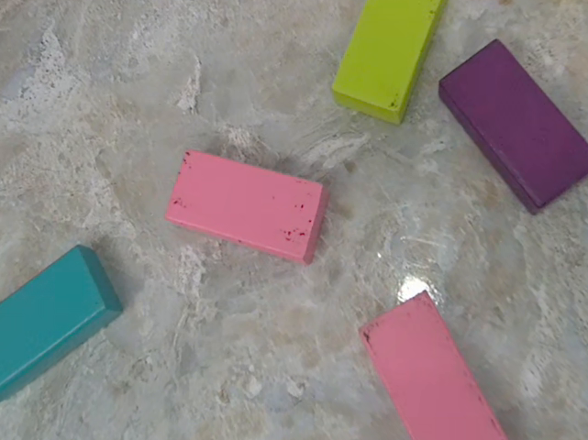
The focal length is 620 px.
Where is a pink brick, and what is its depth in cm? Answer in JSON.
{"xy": [438, 397], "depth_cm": 21.2}
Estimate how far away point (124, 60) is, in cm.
28.9
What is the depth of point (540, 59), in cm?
25.4
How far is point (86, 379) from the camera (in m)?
0.251
